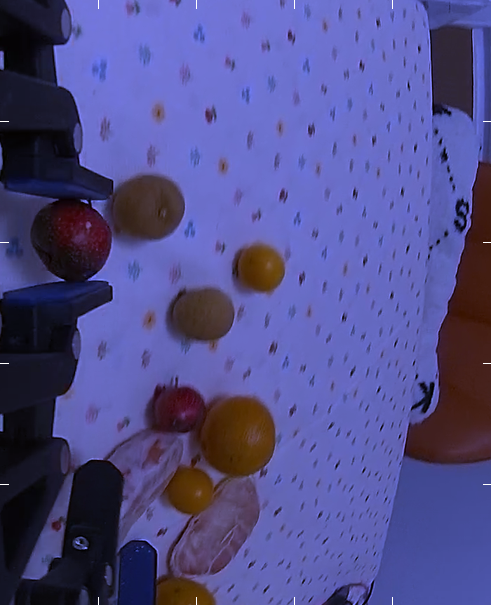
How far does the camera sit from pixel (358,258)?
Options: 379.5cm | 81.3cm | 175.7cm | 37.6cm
37.6cm
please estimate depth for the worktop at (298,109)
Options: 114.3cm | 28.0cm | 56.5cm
28.0cm
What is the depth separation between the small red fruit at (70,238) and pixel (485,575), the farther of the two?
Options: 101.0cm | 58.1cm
101.0cm
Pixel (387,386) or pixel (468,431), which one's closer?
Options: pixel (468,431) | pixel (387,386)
pixel (387,386)
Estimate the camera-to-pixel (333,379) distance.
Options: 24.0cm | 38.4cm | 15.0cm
38.4cm
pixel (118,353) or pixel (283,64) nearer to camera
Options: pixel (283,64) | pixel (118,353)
pixel (118,353)
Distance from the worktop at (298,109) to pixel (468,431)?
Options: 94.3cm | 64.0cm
64.0cm
